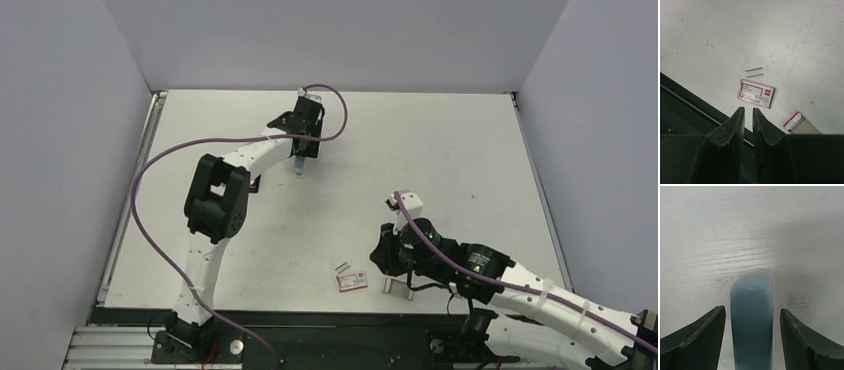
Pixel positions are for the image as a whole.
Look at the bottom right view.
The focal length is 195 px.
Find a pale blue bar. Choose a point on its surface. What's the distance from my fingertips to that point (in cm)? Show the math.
Where the fingertips would meet: at (752, 312), depth ≈ 14.9 cm
Pale blue bar: at (752, 362), depth ≈ 13.4 cm
Ahead = object depth - fingertip depth = 13.4 - 14.9 = -1.5 cm
Right of the fingertips ≈ 0.1 cm
Down from the fingertips ≈ 3.3 cm
Total distance = sqrt(ahead^2 + right^2 + down^2) = sqrt((-1.5)^2 + 0.1^2 + 3.3^2) = 3.6 cm
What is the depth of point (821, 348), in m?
0.073
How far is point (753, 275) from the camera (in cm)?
12.8
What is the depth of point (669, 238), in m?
0.170
